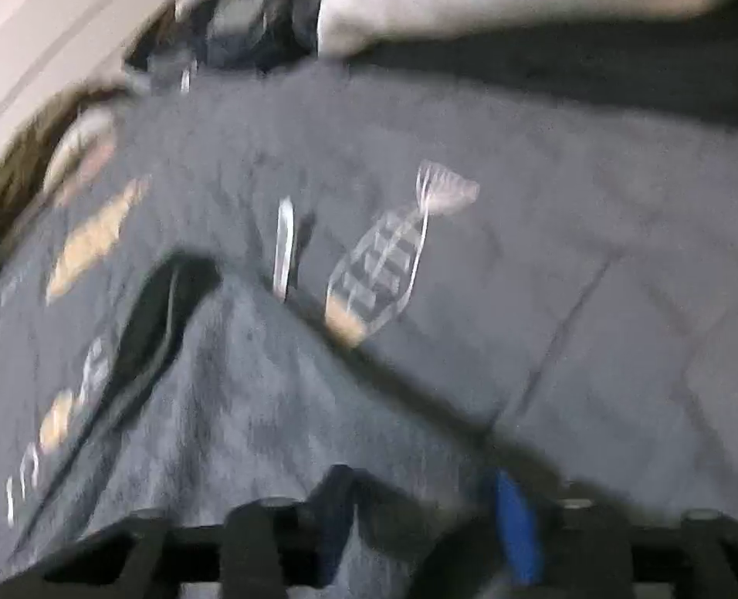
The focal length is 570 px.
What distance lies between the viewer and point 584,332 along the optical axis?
202mm

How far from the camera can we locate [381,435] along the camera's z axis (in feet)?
0.582

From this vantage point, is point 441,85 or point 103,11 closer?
point 441,85

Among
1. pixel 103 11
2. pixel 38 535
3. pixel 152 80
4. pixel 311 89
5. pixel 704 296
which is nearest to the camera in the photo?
pixel 704 296

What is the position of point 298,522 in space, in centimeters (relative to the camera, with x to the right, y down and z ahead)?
(-1.4, 4.1, 10.1)

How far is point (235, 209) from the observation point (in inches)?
19.27

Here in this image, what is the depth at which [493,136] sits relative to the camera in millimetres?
315

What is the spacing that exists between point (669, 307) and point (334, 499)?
140 mm

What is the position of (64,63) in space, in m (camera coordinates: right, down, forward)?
(-0.945, -0.730, 1.477)

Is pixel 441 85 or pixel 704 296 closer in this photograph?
pixel 704 296

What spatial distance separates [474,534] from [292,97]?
1.741 feet

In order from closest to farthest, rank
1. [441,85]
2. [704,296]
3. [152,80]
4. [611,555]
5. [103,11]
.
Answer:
1. [611,555]
2. [704,296]
3. [441,85]
4. [152,80]
5. [103,11]

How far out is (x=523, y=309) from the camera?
227 millimetres

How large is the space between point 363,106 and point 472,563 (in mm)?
384

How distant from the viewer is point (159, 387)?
1.071ft

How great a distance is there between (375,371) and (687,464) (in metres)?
0.145

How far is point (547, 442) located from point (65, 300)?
2.367 ft

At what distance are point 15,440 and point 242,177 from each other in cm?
39.3

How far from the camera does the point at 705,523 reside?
7.8 centimetres

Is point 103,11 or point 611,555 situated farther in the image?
point 103,11

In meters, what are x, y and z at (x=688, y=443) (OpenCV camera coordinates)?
(0.098, 0.044, 0.153)

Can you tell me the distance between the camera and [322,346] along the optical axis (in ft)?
0.824

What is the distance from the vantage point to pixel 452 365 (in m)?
0.234
